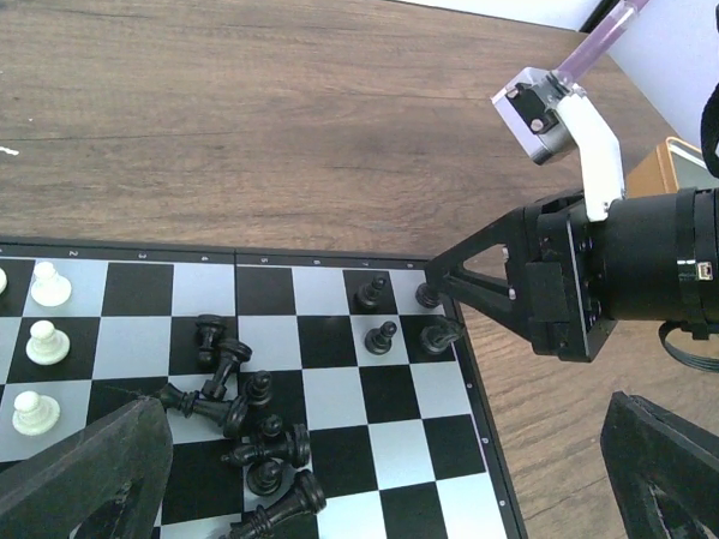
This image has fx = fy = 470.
the small checkered board located at (407,463) horizontal offset from tool tip - 1.1 centimeters right.
the black pawn located at (233,352) left/right of gripper - Left.
vertical fingertip jog to the small checkered board located at (407,463) in wrist frame - 12.6 centimeters down.
